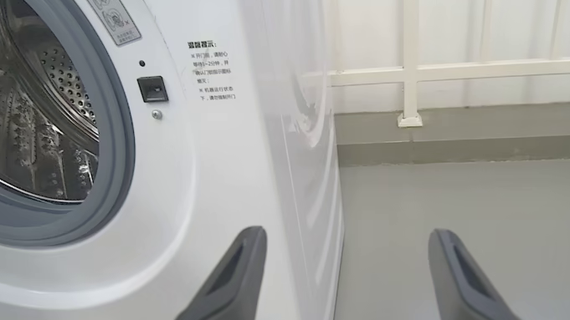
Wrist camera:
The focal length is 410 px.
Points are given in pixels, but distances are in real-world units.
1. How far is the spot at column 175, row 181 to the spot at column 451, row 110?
About 95.3 centimetres.
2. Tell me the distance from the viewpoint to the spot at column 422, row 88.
About 111.9 centimetres.
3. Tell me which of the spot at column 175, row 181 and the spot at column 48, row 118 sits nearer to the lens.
The spot at column 175, row 181.
